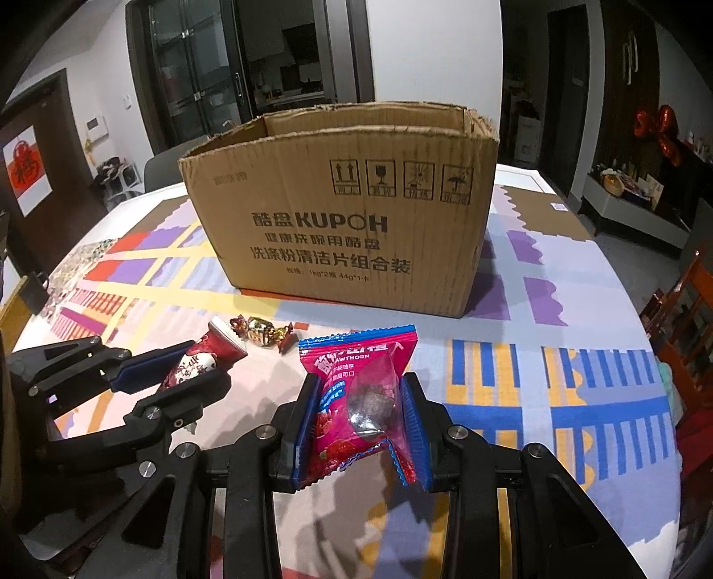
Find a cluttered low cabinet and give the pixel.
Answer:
[633,201]

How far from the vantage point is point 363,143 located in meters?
0.13

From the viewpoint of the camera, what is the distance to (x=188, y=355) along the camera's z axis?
12.0 centimetres

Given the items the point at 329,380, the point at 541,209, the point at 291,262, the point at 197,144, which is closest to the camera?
the point at 329,380

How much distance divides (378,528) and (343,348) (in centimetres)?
11.3

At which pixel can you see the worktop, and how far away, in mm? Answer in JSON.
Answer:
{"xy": [579, 312], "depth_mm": 210}

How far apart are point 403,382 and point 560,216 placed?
0.41 meters

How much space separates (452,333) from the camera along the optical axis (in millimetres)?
212

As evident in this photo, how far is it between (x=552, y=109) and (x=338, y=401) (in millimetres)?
3531

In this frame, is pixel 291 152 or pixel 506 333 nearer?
pixel 291 152

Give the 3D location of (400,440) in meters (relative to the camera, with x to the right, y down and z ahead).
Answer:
(0.014, 0.046, 0.087)

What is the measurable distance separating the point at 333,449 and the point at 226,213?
7.43 inches

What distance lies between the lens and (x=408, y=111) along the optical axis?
0.22 metres

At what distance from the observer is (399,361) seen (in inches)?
4.79

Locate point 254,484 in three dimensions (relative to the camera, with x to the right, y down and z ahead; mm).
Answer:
(-27, 45, 54)

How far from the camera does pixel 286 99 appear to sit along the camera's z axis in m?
2.55

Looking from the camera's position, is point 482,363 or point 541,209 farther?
point 541,209

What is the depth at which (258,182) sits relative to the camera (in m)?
0.16

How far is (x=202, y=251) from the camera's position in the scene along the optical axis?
0.34 metres

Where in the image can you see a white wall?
(428, 54)

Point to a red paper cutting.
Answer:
(22, 169)
